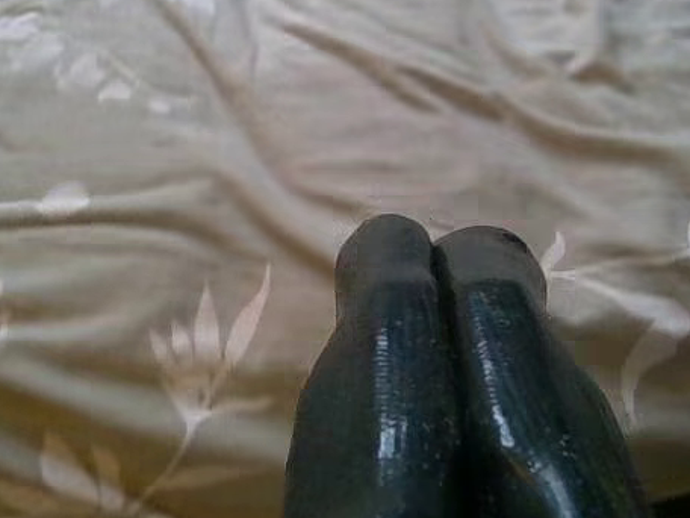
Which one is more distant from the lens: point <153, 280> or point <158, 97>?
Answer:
point <158, 97>
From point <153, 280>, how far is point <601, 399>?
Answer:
~0.230 m
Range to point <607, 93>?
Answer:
~0.307 m
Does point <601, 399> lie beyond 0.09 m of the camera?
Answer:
no
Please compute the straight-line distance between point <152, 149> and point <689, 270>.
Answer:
~0.254 m
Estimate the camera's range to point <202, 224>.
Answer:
~0.276 m
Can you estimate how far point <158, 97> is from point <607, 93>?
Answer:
~0.231 m
